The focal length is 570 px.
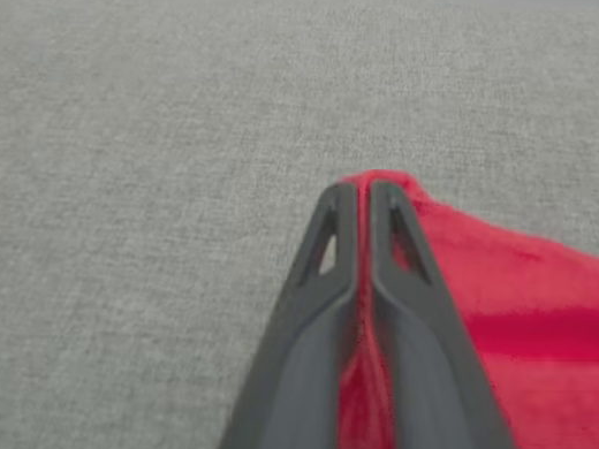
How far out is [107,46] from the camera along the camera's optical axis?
23.0 cm

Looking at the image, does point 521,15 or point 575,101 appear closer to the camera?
point 575,101

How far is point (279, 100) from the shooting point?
7.75 inches

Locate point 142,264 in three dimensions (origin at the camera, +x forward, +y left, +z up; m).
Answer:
(0.154, 0.040, -0.010)

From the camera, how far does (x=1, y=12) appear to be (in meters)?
0.258

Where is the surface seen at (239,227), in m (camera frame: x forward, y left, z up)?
(0.159, 0.016, 0.000)

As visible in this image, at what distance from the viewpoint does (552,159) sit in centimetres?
16.6

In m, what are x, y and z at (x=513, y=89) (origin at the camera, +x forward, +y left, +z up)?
(0.193, -0.077, 0.049)

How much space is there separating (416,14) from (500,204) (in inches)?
4.66

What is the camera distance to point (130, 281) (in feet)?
0.494

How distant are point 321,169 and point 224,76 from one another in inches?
2.55

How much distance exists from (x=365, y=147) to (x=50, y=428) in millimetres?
108

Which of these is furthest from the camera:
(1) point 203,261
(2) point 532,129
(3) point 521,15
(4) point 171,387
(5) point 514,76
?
(3) point 521,15

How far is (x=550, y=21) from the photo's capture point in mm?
226

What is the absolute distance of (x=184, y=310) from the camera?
143mm

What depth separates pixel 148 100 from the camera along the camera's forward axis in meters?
0.203

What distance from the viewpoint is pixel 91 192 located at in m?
0.173

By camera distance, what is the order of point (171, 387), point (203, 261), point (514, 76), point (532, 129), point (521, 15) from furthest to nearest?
point (521, 15)
point (514, 76)
point (532, 129)
point (203, 261)
point (171, 387)

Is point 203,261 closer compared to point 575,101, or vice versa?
point 203,261

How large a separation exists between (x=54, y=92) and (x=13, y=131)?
2.3 cm

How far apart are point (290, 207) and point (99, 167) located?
62 mm

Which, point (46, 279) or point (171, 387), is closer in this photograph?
point (171, 387)

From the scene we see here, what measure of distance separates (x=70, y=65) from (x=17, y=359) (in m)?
0.125
